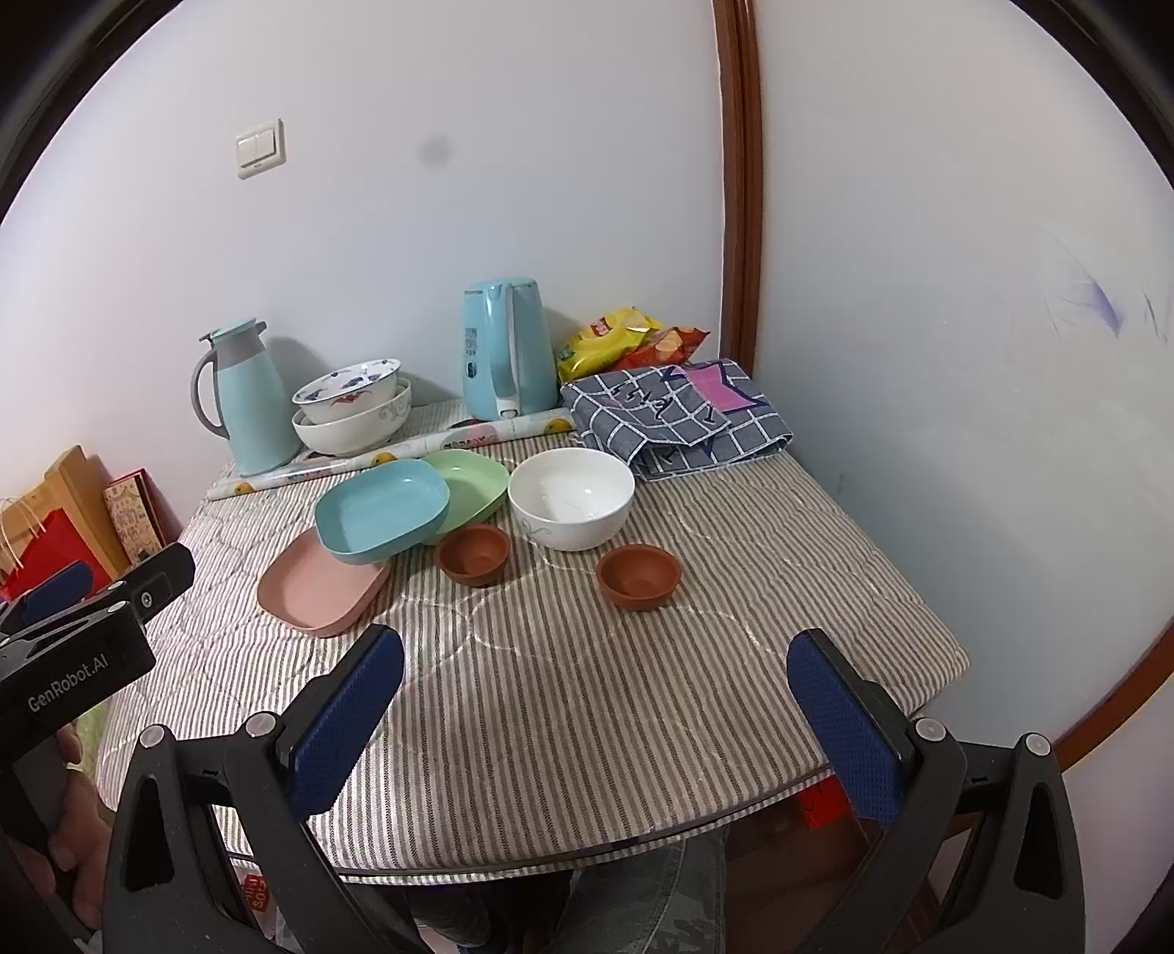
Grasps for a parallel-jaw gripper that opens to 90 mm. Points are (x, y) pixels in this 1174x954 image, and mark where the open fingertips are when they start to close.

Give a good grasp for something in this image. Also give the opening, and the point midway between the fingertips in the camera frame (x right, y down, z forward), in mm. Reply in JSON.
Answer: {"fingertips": [[587, 586], [688, 591]], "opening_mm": 90, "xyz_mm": [36, 79, 395]}

